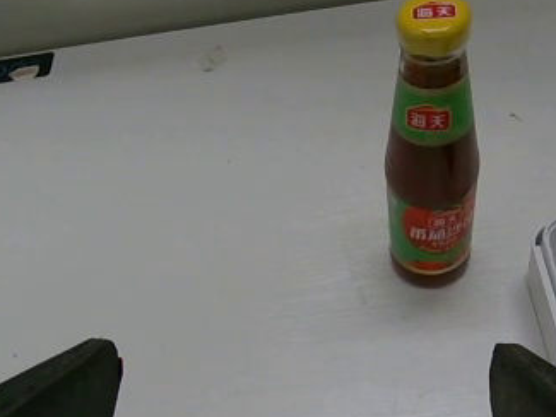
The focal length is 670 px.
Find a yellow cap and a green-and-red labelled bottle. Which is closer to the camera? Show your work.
Yellow cap: pixel (433, 19), depth ≈ 29.3 cm
Green-and-red labelled bottle: pixel (433, 142), depth ≈ 33.7 cm
Depths: 29.3 < 33.7
Answer: yellow cap
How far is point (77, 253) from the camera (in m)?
0.491
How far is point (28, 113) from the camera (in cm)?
58.5
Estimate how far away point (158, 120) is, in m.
0.558
